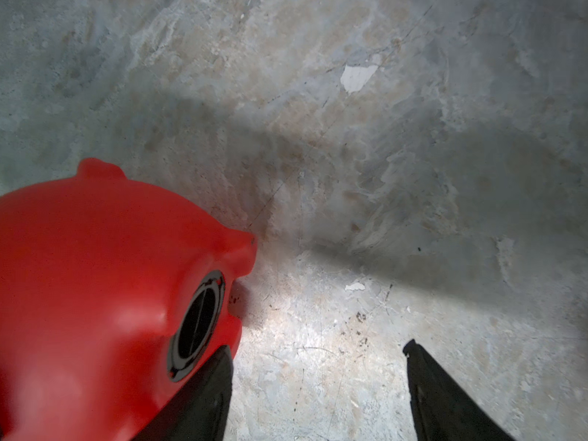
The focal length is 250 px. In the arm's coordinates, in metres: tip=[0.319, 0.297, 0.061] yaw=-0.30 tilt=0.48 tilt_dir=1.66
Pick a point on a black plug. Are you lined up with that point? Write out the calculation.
Black plug: at (197, 324)
Where the gripper would land: (332, 305)
Offset right in the picture: about -0.053 m
Offset up in the picture: about 0.007 m (measured in the arm's xy plane; from this camera angle, the point appears below the landing spot)
Picture right, in the arm's axes = (cos(yaw), sin(yaw)) = (cos(-0.30), sin(-0.30)) = (0.955, -0.296)
Picture up, in the arm's axes = (-sin(yaw), cos(yaw)) = (0.296, 0.955)
Move = offset right * picture right + offset up * picture up = -0.053 * (0.955, -0.296) + 0.007 * (0.296, 0.955) = (-0.049, 0.022) m
Goal = tip + move = (0.319, 0.297) + (-0.049, 0.022) = (0.270, 0.319) m
Distance to move = sqrt((-0.049)^2 + 0.022^2) = 0.054 m
Lined up (within 0.02 m)? 0.054 >= 0.02, so no
